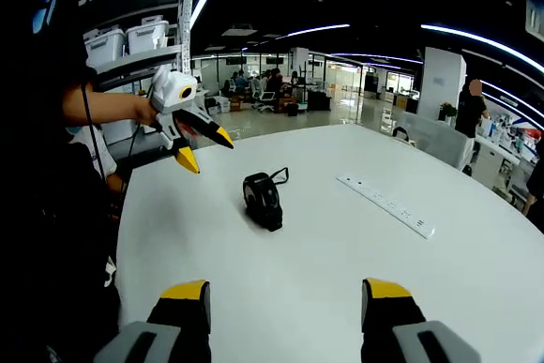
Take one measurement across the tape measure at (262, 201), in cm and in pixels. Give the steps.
Physical size ≈ 9.6 cm
Endpoints: (259, 224), (266, 173)
Size in pixels = √((266 − 259)² + (224 − 173)²) = 51 px
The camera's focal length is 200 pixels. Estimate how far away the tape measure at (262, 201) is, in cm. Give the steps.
Depth = focal length × physical size ÷ size in pixels = 200 × 9.6 ÷ 51 = 37.6 cm
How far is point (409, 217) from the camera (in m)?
0.394
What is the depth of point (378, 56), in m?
4.653
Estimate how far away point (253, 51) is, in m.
5.079
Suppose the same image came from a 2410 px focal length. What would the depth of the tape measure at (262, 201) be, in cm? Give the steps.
Depth = focal length × physical size ÷ size in pixels = 2410 × 9.6 ÷ 51 = 453.6 cm
